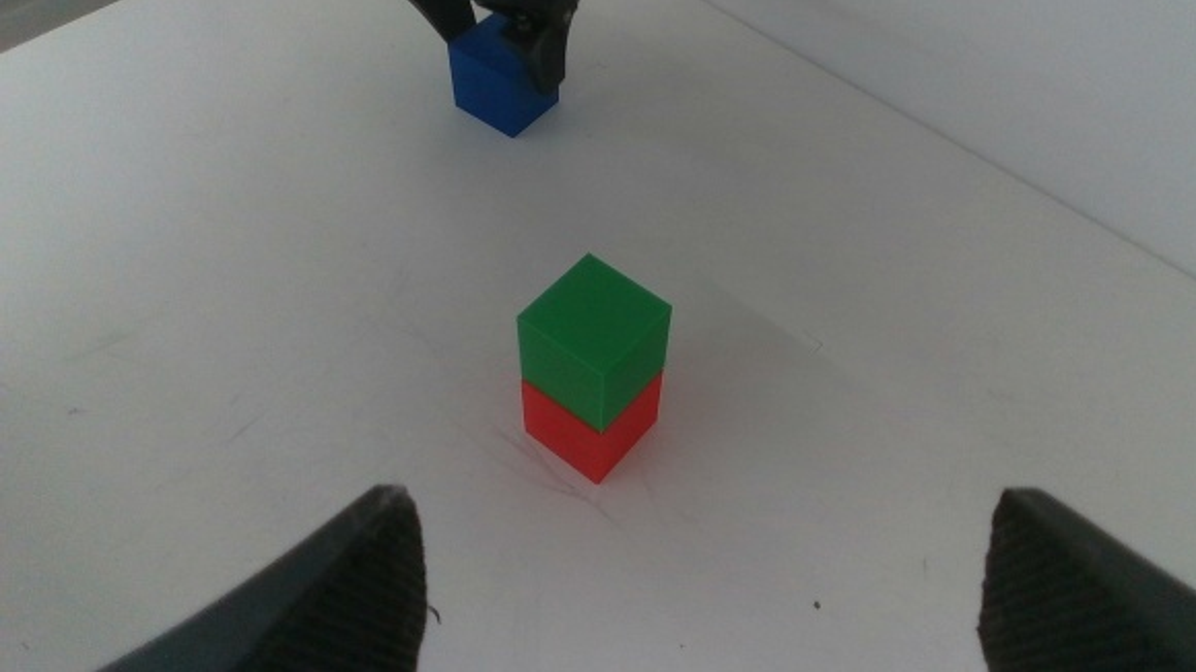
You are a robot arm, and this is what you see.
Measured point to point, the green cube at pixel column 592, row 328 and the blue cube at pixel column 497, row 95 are 9.9 inches apart.
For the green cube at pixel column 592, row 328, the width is 2.6 inches.
